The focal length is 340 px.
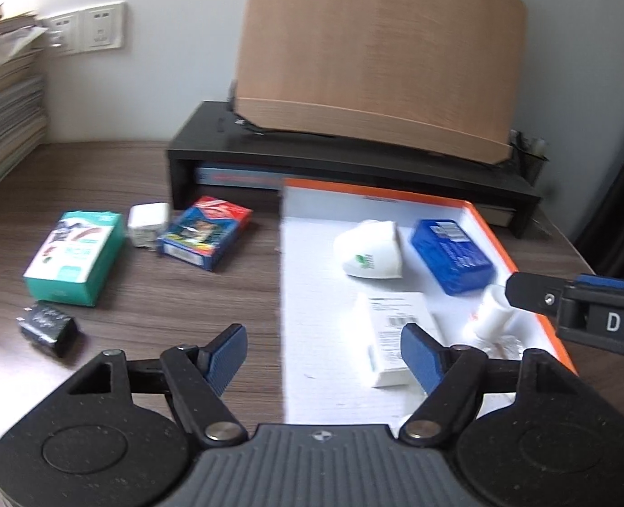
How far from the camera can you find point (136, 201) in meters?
0.376

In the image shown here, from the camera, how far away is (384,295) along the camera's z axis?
27.5cm

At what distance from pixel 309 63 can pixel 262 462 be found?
40.5 cm

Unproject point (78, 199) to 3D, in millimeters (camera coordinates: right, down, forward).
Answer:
(-304, -69, 360)

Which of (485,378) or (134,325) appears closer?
(485,378)

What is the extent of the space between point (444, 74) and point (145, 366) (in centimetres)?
45.1

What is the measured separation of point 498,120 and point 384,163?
0.209 meters

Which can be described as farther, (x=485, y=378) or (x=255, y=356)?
(x=255, y=356)

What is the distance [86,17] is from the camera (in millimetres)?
357

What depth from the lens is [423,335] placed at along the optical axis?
0.404ft

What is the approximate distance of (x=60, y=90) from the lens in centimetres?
43.2

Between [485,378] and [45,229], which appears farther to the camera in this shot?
[45,229]

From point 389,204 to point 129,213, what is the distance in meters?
0.306

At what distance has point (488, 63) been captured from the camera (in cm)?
36.8

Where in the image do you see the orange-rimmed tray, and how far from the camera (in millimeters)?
(468, 220), 384 millimeters

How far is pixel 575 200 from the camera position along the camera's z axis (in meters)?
0.674

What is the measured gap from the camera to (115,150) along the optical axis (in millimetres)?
476

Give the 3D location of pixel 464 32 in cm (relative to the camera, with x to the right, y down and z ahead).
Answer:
(20.1, -29.7, 34.9)
